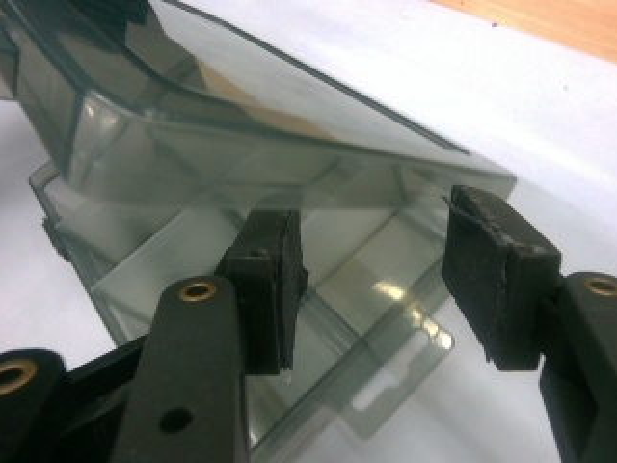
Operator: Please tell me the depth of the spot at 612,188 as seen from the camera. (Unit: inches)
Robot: Roughly 6.7 inches
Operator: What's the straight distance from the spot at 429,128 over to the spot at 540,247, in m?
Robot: Roughly 0.162 metres
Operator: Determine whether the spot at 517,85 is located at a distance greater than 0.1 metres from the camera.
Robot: Yes
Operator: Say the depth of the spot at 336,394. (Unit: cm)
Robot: Roughly 13.0 centimetres
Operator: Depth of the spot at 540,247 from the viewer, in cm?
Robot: Roughly 7.1 centimetres
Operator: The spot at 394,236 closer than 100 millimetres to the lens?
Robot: No
